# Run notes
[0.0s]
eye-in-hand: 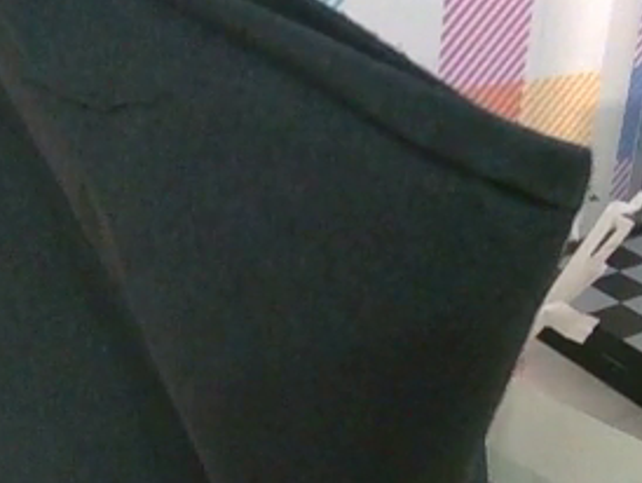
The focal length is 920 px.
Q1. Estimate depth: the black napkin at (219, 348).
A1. Depth: 6.8 cm.

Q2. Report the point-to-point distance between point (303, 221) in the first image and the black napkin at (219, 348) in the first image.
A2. I'd say 1.3 cm.

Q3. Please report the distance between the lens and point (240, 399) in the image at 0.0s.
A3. Approximately 6.7 cm.

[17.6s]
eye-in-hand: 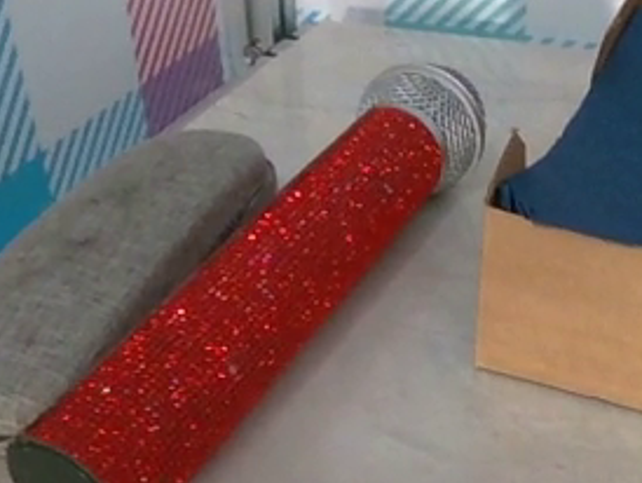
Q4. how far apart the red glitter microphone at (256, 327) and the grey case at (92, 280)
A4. Just about 5.3 cm.

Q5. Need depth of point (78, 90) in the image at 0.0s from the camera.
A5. Around 7.4 cm.

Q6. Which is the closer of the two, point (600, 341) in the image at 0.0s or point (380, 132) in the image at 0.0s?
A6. It's point (380, 132) in the image at 0.0s.

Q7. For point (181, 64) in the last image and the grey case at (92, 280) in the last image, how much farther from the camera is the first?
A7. That's about 29.4 cm.

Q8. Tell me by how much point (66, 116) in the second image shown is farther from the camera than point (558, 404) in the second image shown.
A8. Estimated 20.8 cm.

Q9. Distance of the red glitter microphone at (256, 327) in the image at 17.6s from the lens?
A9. About 25.5 cm.

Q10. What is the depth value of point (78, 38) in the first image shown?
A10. I'd estimate 7.3 cm.

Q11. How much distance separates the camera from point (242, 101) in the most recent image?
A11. About 46.1 cm.

